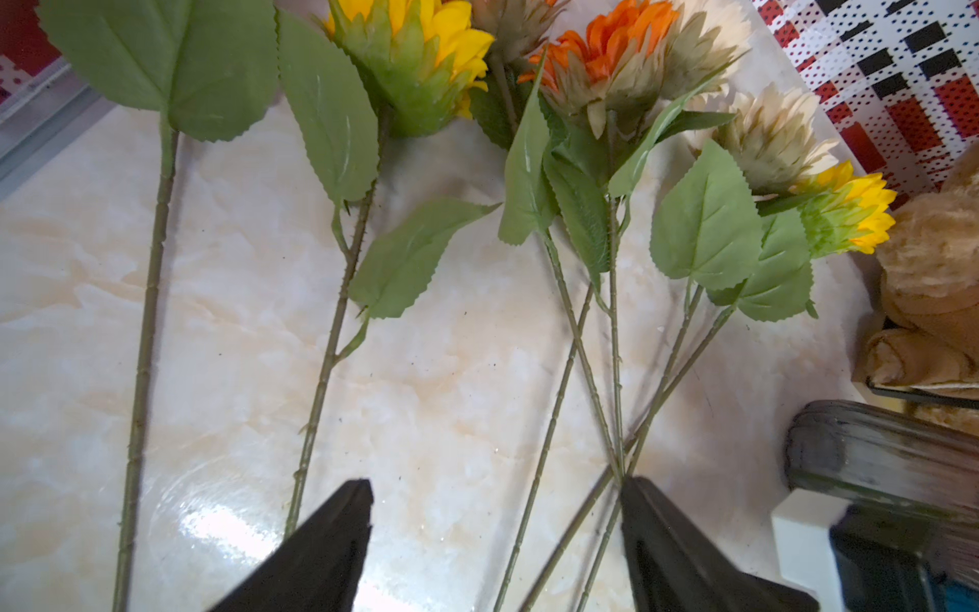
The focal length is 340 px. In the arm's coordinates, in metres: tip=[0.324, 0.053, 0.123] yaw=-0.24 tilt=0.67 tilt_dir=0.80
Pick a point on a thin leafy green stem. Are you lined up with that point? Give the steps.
Thin leafy green stem: pixel (572, 351)
Going straight down, the gripper lands at: (422, 415)
Error right in the picture ≈ 0.102 m
Error up in the picture ≈ 0.032 m
Picture right, in the arm's axes = (cos(yaw), sin(yaw)) = (cos(-0.24), sin(-0.24)) = (0.971, -0.238)
Picture up, in the arm's axes = (-sin(yaw), cos(yaw)) = (0.238, 0.971)
Move = error right × picture right + error up × picture up = 0.102 × (0.971, -0.238) + 0.032 × (0.238, 0.971) = (0.107, 0.007) m
Goal = tip + move = (0.324, 0.053) + (0.107, 0.007) = (0.431, 0.060) m
Length of the move = √(0.107² + 0.007²) = 0.107 m
Lined up (within 0.02 m)? 0.107 ≥ 0.02, so no
